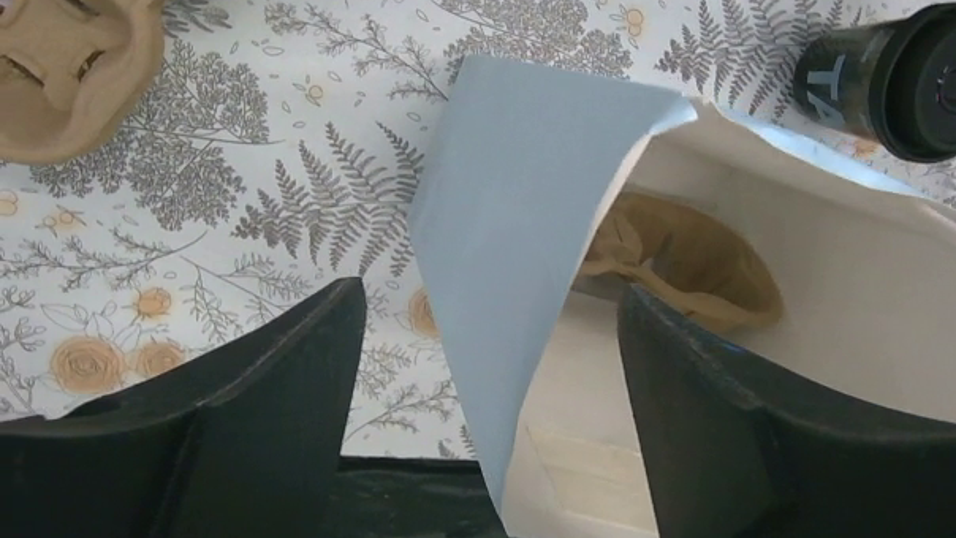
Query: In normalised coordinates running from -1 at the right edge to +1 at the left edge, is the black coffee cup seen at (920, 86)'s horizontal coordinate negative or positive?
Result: negative
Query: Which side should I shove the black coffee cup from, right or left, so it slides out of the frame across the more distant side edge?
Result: right
